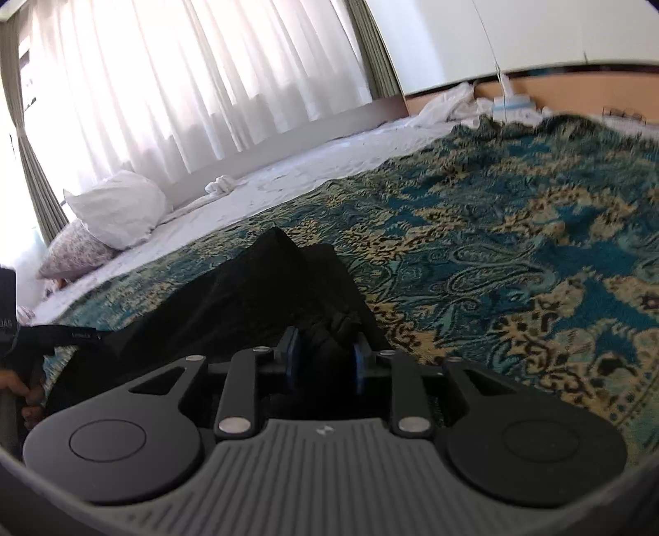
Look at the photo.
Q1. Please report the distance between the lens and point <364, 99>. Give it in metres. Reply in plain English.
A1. Looks like 1.588 m.

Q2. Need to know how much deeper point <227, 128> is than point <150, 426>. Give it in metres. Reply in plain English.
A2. Just about 1.453 m.

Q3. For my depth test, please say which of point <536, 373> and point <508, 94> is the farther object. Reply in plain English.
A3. Probably point <508, 94>.

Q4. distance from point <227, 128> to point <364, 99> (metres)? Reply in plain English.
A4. I get 0.793 m.

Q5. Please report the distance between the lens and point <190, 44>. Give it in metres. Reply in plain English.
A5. About 1.267 m.

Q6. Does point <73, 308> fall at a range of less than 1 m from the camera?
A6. yes

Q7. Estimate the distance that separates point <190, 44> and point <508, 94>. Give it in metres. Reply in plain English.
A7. They're about 1.599 m apart.

